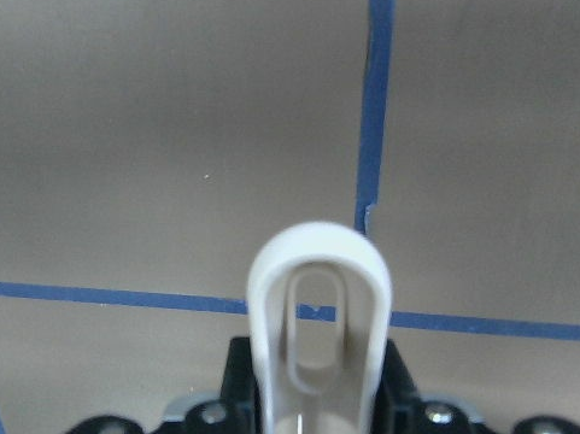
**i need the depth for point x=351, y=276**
Roughly 13.5 centimeters.

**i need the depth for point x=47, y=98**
Roughly 26.9 centimeters.

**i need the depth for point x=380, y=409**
Roughly 13.0 centimeters.

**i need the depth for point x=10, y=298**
Roughly 33.0 centimeters.

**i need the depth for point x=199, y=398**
Roughly 11.5 centimeters.

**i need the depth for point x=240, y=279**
Roughly 30.1 centimeters.

